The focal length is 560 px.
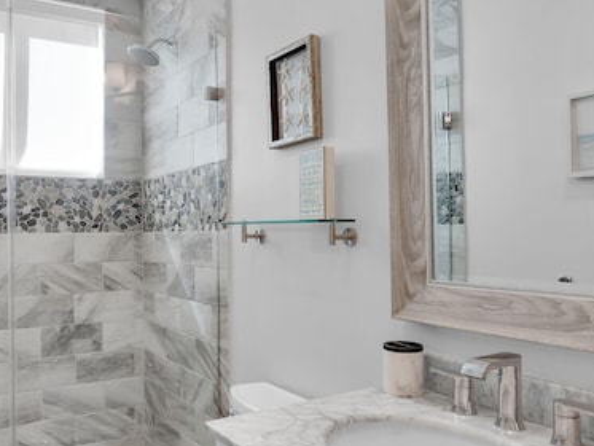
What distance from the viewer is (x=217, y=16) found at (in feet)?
7.11

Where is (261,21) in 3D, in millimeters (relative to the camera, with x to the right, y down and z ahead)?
(-127, -707, 1938)

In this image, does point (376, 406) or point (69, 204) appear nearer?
point (376, 406)

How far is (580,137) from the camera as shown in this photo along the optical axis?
3.62 feet

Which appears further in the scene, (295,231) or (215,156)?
(215,156)

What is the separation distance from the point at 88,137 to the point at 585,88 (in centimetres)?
159

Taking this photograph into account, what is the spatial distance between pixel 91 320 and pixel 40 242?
0.36 metres

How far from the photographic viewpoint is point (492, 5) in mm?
1247

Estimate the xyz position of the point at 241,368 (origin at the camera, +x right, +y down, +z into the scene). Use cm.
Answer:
(-21, 53, 205)

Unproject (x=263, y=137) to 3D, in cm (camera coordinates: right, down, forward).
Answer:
(-12, -30, 194)

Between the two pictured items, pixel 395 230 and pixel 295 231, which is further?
pixel 295 231

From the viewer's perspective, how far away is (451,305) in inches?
51.3

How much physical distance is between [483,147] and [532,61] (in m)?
0.19

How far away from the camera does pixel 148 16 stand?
9.00 feet

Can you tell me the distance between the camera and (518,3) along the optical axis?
47.1 inches

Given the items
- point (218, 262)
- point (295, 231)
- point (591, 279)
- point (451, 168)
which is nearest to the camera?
point (591, 279)

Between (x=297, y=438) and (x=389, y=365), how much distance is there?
35cm

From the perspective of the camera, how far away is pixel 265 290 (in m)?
1.92

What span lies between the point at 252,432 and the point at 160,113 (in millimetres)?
1418

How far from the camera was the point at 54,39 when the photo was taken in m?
2.02

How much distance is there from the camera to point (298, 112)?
1731mm

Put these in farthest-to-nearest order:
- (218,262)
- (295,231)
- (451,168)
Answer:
(218,262) > (295,231) > (451,168)

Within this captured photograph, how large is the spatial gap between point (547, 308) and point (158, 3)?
90.2 inches
